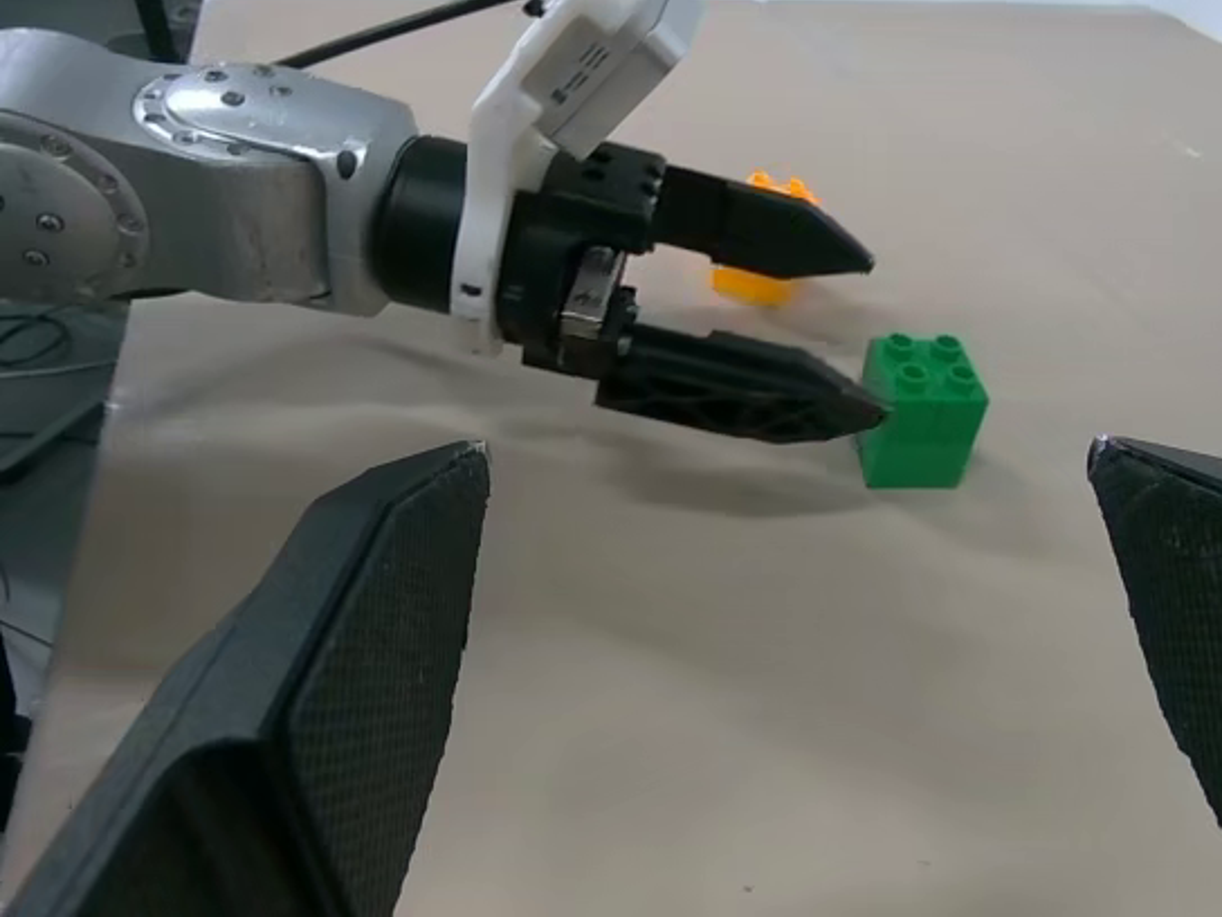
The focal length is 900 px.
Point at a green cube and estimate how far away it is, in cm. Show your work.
Position in the image: (926, 378)
Opposite edges: (919, 486), (925, 340)
Apparent size = √((925 - 919)² + (486 - 340)²) = 146 px
Real size ≈ 4.4 cm
Distance = focal length × real size / apparent size = 900 × 4.4 / 146 = 27.1 cm
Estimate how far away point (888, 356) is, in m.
0.265
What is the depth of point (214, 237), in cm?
21.9
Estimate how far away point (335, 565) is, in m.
0.069
